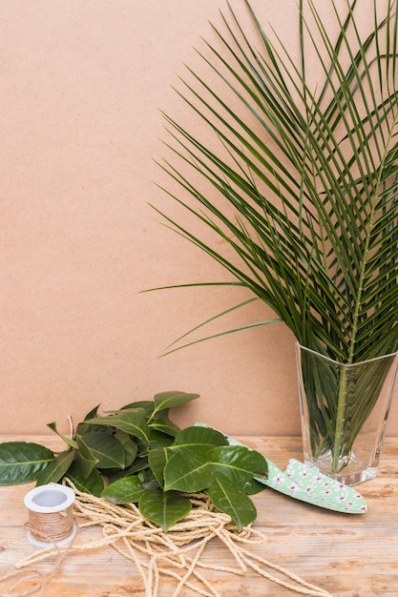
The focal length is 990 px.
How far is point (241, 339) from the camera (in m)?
1.280
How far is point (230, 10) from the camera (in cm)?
117.5
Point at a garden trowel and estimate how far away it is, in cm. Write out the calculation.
Pixel: (309, 486)
Opposite edges: (195, 423), (366, 509)
Size in pixels = √((366 − 195)² + (509 − 423)²) = 191 px
Real size ≈ 22.0 cm
Distance = focal length × real size ÷ size in pixels = 990 × 22.0 ÷ 191 = 114.0 cm
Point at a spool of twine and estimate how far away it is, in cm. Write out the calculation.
Pixel: (51, 515)
Opposite edges: (50, 545), (51, 483)
Size in pixels = √((51 − 50)² + (545 − 483)²) = 62 px
Real size ≈ 6.5 cm
Distance = focal length × real size ÷ size in pixels = 990 × 6.5 ÷ 62 = 103.8 cm
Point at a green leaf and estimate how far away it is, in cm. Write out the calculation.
Pixel: (126, 422)
Opposite edges: (90, 419), (147, 425)
Size in pixels = √((147 − 90)² + (425 − 419)²) = 57 px
Real size ≈ 6.8 cm
Distance = focal length × real size ÷ size in pixels = 990 × 6.8 ÷ 57 = 118.1 cm
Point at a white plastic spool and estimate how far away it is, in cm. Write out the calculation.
Pixel: (50, 505)
Opposite edges: (49, 545), (50, 483)
Size in pixels = √((50 − 49)² + (545 − 483)²) = 62 px
Real size ≈ 6.8 cm
Distance = focal length × real size ÷ size in pixels = 990 × 6.8 ÷ 62 = 108.6 cm
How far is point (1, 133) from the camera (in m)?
1.225
